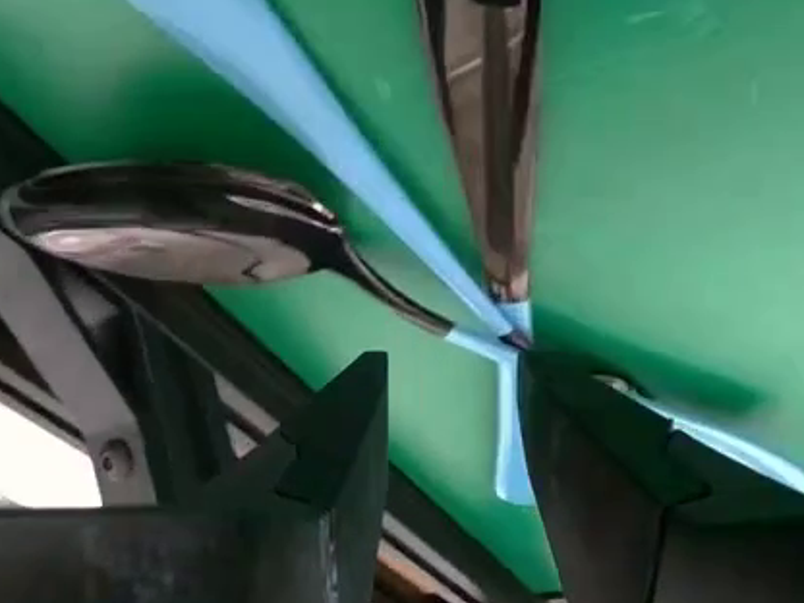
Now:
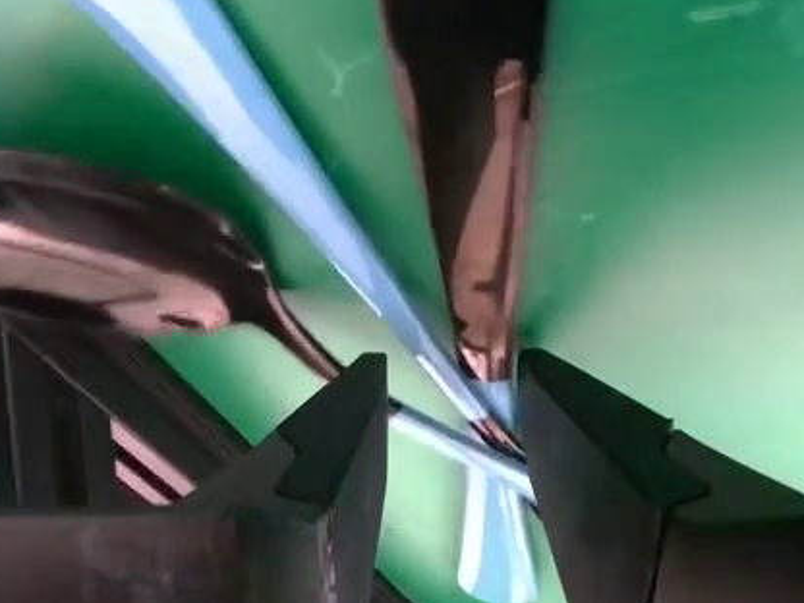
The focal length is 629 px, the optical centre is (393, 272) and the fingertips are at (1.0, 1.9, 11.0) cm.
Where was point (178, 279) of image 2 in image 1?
[276, 245]
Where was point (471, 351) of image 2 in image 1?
[497, 284]
